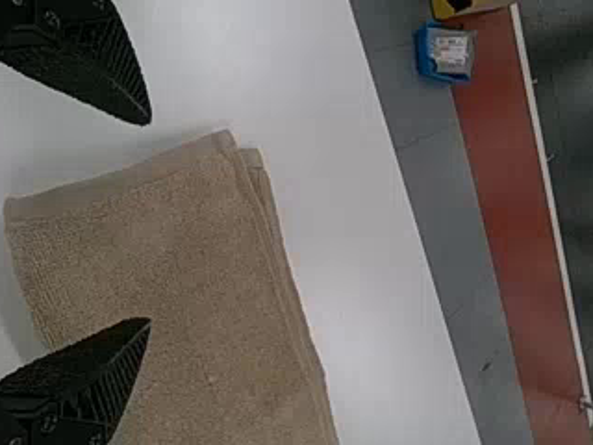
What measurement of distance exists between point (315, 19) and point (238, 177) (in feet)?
0.543

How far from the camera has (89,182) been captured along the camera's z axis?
0.797 feet

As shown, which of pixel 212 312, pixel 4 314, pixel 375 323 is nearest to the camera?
pixel 4 314

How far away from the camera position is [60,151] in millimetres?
236

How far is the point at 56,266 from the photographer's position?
230 millimetres

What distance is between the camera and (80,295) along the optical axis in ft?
0.787

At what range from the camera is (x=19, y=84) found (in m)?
0.225

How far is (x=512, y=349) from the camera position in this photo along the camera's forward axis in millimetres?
2247

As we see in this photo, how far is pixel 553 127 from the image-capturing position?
2.672 metres

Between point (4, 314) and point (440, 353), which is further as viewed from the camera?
point (440, 353)

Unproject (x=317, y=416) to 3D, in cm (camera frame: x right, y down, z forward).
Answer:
(1.9, 16.9, 34.9)

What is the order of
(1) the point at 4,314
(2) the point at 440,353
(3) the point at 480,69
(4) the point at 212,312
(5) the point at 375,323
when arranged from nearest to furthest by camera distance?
1. (1) the point at 4,314
2. (4) the point at 212,312
3. (5) the point at 375,323
4. (2) the point at 440,353
5. (3) the point at 480,69

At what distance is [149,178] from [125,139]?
0.093 ft

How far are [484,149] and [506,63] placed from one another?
605 mm

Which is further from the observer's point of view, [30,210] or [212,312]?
[212,312]

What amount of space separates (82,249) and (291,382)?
0.193m

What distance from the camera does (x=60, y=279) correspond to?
232 millimetres

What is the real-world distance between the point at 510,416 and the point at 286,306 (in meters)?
2.472

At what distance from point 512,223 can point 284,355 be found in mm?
2336

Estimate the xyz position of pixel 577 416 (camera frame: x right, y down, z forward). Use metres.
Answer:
(2.015, 1.391, 2.801)

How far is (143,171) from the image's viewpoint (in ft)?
0.860

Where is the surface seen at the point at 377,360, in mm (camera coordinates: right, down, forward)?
(80, 136, 394)

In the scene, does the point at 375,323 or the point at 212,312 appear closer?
the point at 212,312
